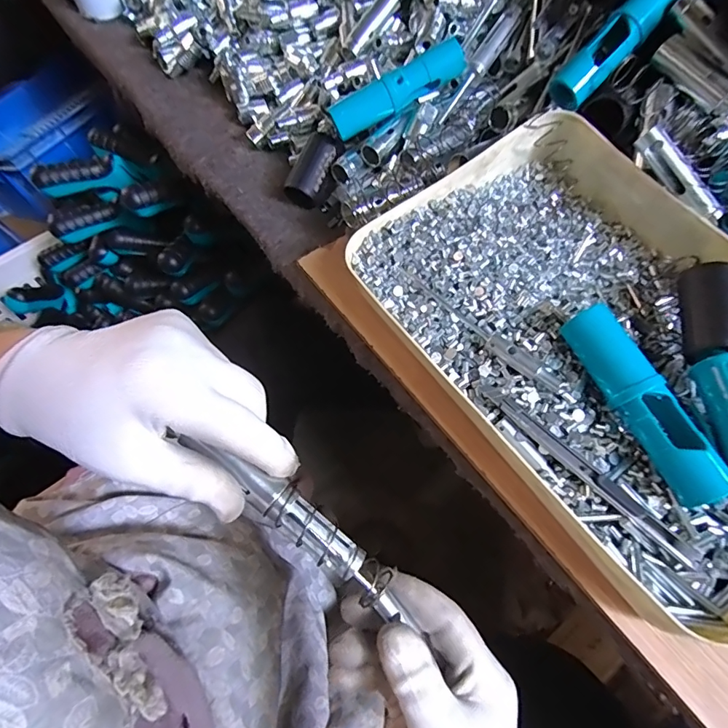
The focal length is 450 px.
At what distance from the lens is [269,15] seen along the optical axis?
1.557ft

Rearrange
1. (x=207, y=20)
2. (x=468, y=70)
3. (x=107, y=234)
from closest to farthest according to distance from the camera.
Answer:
(x=468, y=70)
(x=207, y=20)
(x=107, y=234)

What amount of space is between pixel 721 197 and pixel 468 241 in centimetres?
16.8

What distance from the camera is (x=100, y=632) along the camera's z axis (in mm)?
198

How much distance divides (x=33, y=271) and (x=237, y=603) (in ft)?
2.39

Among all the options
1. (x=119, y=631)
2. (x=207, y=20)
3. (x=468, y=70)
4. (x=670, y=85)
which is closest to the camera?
(x=119, y=631)

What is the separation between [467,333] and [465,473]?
0.323ft

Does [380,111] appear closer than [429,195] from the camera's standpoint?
No

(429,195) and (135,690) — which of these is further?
(429,195)

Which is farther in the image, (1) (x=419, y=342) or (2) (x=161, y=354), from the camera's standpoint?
(1) (x=419, y=342)

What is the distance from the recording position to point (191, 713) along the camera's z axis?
0.24 meters

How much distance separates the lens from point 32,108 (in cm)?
97.3

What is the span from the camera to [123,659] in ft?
0.65

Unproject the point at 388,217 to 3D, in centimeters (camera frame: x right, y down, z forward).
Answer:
(1.9, -11.2, 34.3)

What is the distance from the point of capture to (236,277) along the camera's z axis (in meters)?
0.60

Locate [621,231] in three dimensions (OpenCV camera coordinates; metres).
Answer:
(0.204, -0.105, 0.357)

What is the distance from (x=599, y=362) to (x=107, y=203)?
68.5 cm

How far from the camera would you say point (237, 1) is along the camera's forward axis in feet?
1.66

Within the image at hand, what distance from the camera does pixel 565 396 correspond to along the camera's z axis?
27.3 cm

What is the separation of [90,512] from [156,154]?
501 mm

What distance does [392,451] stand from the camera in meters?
0.87

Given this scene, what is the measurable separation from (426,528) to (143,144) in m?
0.81

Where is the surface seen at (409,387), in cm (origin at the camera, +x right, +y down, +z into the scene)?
(3.3, 1.7, 33.0)
